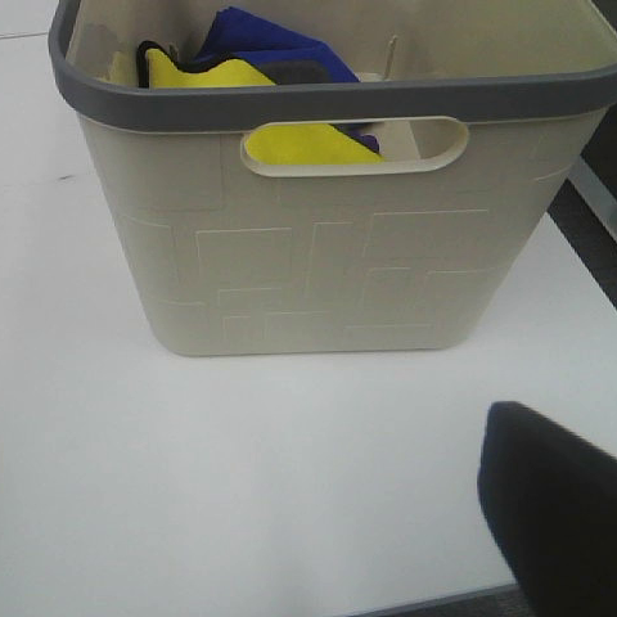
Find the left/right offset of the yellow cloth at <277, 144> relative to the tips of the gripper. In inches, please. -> Approximately 1.6 in right.
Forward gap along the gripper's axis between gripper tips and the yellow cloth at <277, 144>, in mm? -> About 364 mm along the axis.
